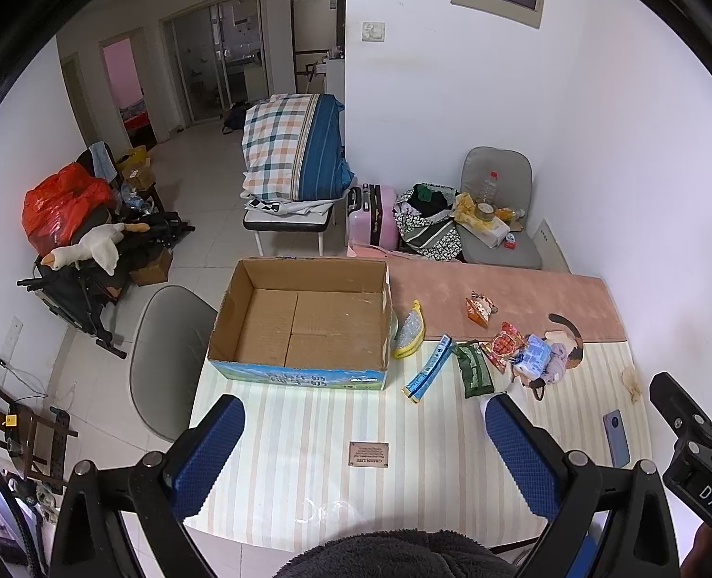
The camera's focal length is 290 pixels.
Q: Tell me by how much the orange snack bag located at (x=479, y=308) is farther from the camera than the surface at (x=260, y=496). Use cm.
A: around 21.4 centimetres
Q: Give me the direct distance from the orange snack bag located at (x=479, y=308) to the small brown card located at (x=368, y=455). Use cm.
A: around 41.7 centimetres
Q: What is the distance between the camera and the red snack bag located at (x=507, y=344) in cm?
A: around 61.3 centimetres
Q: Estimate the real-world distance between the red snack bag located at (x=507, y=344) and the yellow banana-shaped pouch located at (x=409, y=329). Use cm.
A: around 23.9 centimetres
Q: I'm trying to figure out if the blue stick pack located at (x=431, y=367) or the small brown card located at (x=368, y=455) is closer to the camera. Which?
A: the small brown card
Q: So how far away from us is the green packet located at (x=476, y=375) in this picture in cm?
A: around 56.5 centimetres
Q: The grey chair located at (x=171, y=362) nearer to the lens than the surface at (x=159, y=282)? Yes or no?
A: yes
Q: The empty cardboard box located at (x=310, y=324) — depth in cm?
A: around 66.9 centimetres
